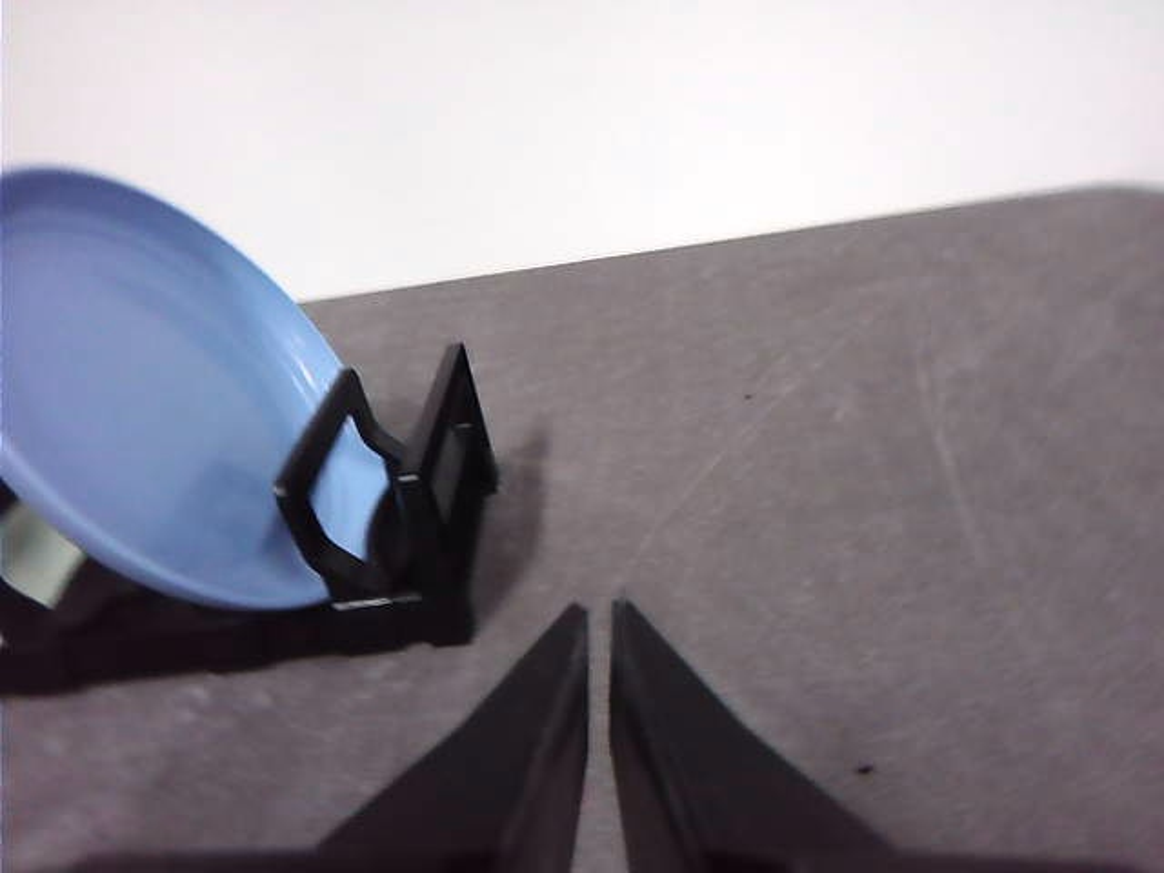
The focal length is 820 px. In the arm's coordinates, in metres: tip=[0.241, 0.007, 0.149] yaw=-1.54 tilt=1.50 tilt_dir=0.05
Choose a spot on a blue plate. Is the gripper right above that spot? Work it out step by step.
Blue plate: at (155, 390)
Going straight down, the gripper lands: below the image
Gap right in the image ≈ -0.187 m
Gap up in the image ≈ 0.213 m
Image right, in the arm's axes = (cos(yaw), sin(yaw)) = (cos(-1.54), sin(-1.54)) = (0.031, -1.000)
Image up, in the arm's axes = (-sin(yaw), cos(yaw)) = (1.000, 0.031)
Move = gap right * image right + gap up * image up = -0.187 * (0.031, -1.000) + 0.213 * (1.000, 0.031) = (0.207, 0.194) m
Goal = tip + move = (0.241, 0.007) + (0.207, 0.194) = (0.448, 0.201) m
Distance to move = sqrt(0.207^2 + 0.194^2) = 0.284 m
Lined up (within 0.02 m)? 0.284 >= 0.02, so no
